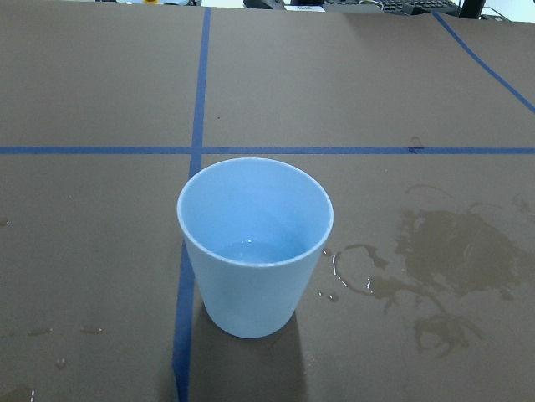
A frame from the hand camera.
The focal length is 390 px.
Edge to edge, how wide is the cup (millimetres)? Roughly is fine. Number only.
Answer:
70
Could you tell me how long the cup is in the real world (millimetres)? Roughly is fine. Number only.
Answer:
99
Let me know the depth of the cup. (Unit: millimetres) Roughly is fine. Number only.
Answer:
240
